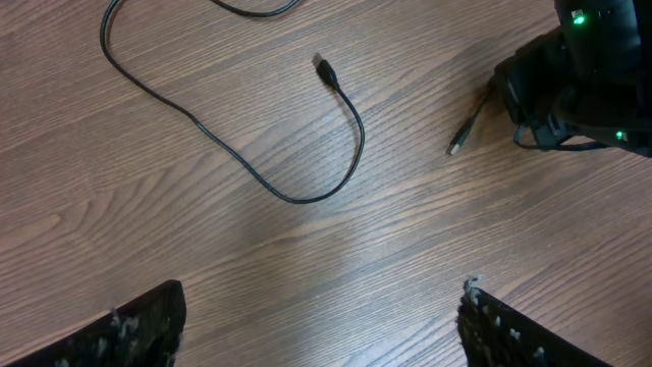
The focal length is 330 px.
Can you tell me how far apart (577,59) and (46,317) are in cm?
56.2

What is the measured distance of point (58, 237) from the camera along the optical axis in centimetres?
37.4

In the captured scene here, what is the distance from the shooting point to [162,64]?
382 mm

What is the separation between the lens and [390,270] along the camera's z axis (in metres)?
0.391

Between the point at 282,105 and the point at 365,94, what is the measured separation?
0.098 metres

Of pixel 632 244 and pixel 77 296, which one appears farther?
pixel 632 244

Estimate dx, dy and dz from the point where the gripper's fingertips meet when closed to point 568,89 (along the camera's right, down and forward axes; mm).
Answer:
(189, -107, 160)

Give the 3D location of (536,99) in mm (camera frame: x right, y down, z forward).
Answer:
(193, -78, 303)

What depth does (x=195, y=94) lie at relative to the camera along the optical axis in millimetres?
383

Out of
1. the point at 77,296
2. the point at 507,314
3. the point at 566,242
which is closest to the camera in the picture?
the point at 507,314

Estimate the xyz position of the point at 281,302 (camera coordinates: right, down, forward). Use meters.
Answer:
(-0.053, 0.137, 0.384)

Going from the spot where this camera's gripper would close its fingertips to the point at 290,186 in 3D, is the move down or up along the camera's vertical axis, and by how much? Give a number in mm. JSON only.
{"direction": "up", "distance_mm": 31}

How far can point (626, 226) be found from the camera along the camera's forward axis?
404 mm

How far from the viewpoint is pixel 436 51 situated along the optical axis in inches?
15.58

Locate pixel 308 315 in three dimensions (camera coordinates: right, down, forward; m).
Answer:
(-0.022, 0.153, 0.386)

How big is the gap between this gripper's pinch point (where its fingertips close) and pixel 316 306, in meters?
0.311

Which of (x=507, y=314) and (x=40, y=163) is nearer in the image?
(x=507, y=314)

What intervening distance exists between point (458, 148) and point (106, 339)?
0.393 m

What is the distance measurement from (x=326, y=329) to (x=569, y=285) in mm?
301

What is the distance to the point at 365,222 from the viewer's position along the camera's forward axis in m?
0.390

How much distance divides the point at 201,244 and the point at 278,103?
186mm

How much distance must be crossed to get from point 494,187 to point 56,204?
0.512 m

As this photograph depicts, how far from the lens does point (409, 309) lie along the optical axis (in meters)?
0.391

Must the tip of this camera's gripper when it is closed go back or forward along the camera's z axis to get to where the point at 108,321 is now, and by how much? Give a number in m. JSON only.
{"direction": "back", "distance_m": 0.028}

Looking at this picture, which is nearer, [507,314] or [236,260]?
[507,314]

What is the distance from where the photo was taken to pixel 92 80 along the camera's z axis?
37.8cm

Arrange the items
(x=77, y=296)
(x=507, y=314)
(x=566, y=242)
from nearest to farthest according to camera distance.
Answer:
(x=507, y=314) → (x=77, y=296) → (x=566, y=242)
